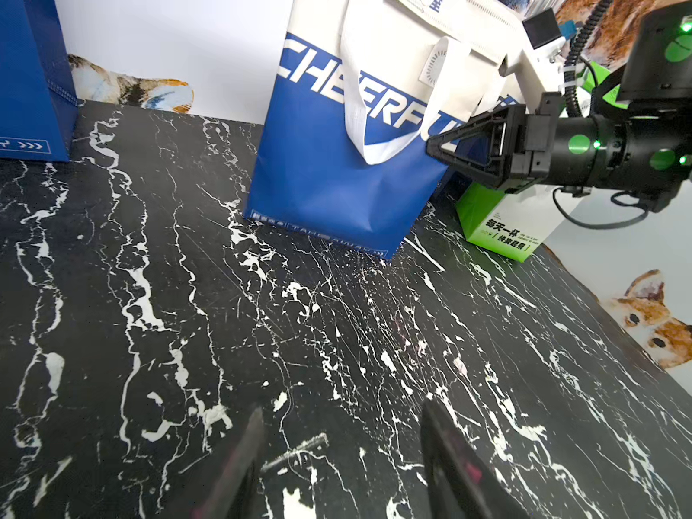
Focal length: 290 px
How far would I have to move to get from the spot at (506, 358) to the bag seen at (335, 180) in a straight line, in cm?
28.9 cm
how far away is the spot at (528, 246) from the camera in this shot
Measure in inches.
19.4 in
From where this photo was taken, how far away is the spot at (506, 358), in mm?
358 mm
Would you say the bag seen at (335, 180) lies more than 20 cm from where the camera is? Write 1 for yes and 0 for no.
1
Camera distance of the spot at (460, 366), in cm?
32.1 cm
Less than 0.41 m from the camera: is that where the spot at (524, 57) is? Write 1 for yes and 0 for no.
1
